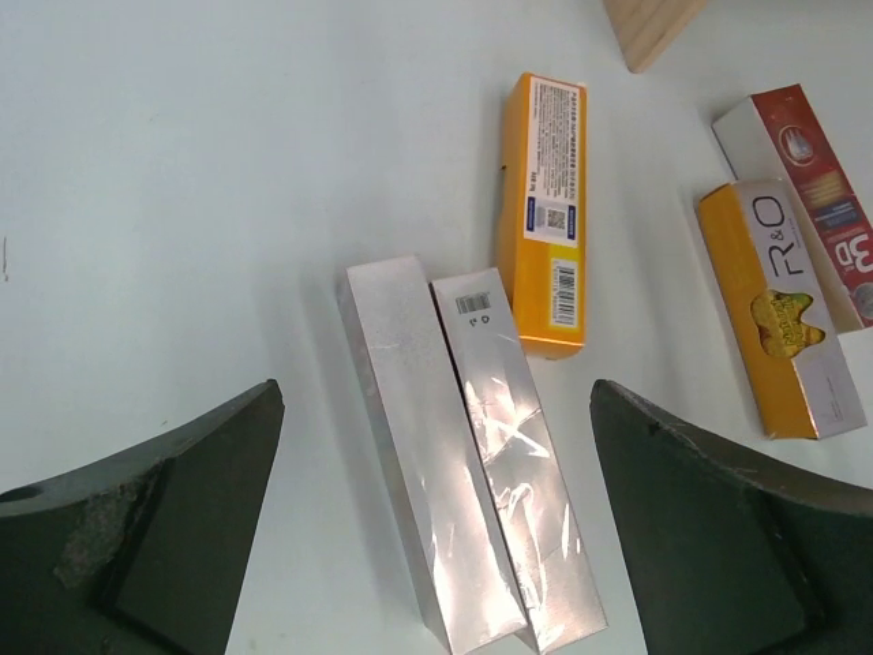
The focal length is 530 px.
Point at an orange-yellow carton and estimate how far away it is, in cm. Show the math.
Position in the image: (540, 235)
Edges: (540, 355), (543, 78)
Size in the image = sqrt((543 - 540)^2 + (355 - 78)^2) = 277 px
Physical size ≈ 18.8 cm
Depth = focal length * physical size / size in the image = 530 * 18.8 / 277 = 36.0 cm
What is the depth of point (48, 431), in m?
0.27
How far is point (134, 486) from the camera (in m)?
0.08
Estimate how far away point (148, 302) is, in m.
0.30
